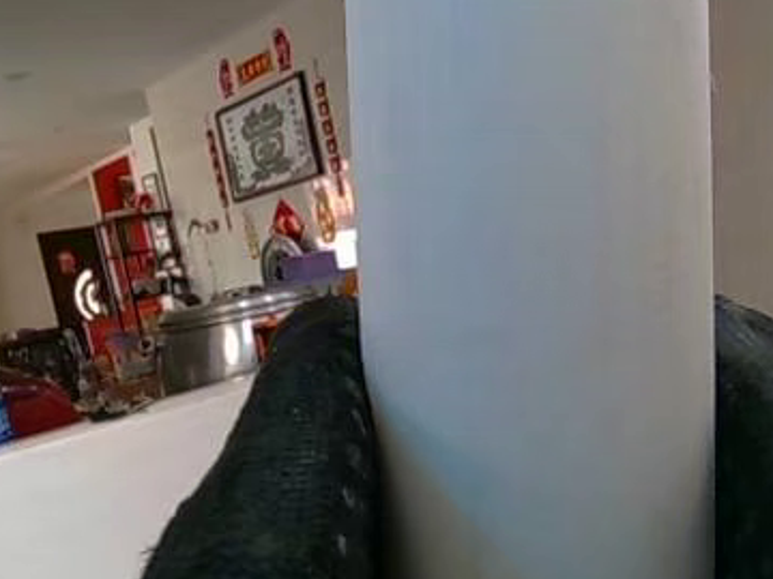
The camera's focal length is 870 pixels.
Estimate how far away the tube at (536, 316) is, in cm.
7.2
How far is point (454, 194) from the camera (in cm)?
6.7
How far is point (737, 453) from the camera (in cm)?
7.1
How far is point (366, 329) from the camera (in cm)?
7.6
